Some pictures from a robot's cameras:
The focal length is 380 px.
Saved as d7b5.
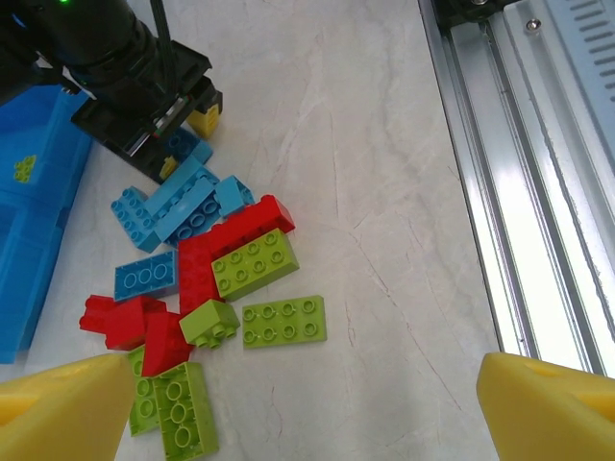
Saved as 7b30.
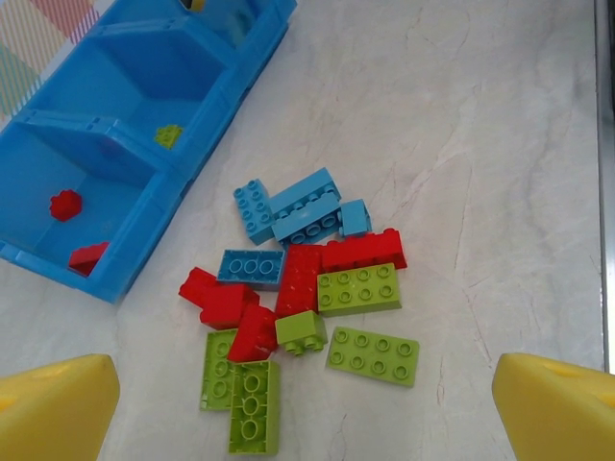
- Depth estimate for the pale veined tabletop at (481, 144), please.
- About 34.0cm.
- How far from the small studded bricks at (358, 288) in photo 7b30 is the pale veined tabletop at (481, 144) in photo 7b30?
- About 17.7cm.
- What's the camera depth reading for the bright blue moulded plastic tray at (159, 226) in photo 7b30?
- About 40.9cm.
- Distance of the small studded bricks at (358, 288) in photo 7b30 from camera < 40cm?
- Yes.
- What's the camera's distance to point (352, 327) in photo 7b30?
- About 30.1cm.
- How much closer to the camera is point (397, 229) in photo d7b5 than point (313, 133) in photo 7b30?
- 14.5cm.
